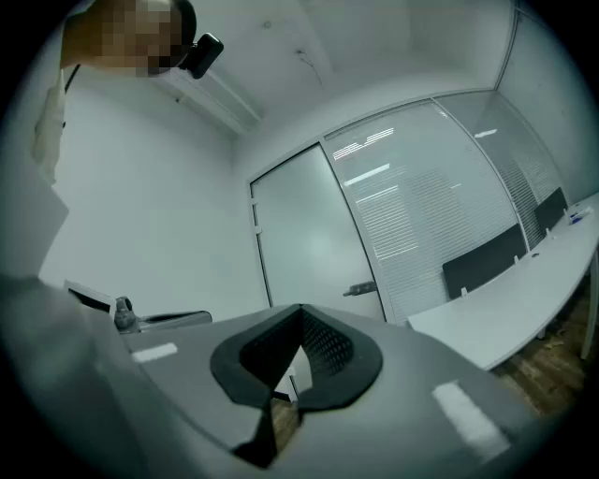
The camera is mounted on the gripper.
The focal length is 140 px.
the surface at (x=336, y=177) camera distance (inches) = 41.6
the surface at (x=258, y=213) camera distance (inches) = 53.4
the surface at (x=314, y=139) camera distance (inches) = 46.8
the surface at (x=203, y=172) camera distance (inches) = 49.7
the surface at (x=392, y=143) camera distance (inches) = 34.9
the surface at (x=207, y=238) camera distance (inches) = 43.4
